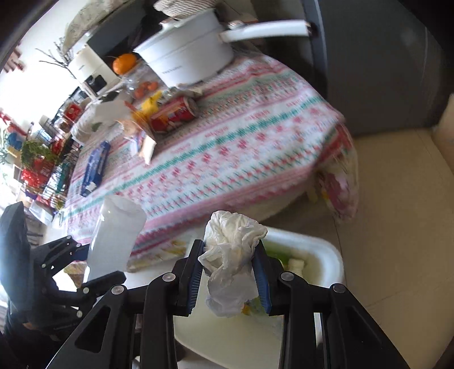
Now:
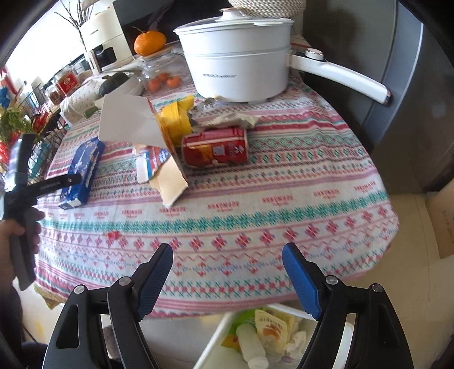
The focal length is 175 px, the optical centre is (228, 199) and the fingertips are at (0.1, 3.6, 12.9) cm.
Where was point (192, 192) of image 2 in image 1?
[162, 148]
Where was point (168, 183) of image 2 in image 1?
[147, 148]
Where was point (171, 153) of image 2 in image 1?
[144, 129]
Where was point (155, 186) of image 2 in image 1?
[141, 154]
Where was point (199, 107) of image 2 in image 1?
[165, 96]
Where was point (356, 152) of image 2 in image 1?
[291, 81]
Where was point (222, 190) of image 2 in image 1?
[179, 140]
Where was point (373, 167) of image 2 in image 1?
[308, 86]
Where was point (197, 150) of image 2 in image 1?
[158, 119]
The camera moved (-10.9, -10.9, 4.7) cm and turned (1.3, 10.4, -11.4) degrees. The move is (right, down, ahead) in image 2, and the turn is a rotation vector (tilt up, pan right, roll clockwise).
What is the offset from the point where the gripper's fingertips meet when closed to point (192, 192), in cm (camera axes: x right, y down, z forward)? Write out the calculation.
Same point in image 1: (162, 148)
Lens distortion: too large to triangulate
Estimated depth: about 23.8 cm
Right of the camera = (x - centre x) * depth / focal length = (192 - 228) * 23.8 / 175 = -4.9 cm
Down from the camera = (y - centre y) * depth / focal length = (192 - 199) * 23.8 / 175 = -1.0 cm
From the fingertips = (right, down, depth) - fingertips = (-4.9, -1.0, 23.8) - (0.1, 3.6, 12.9) = (-5.0, -4.6, 10.9) cm
Between the fingers? no
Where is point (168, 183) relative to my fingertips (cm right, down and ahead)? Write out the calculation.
Same point in image 1: (147, 148)
Lens distortion: too large to triangulate
Estimated depth: about 23.7 cm
Right of the camera: about -8.5 cm
Down from the camera: about -2.3 cm
From the fingertips = (right, down, depth) - fingertips = (-8.5, -2.3, 23.7) - (0.1, 3.6, 12.9) = (-8.6, -5.9, 10.8) cm
Between the fingers? no
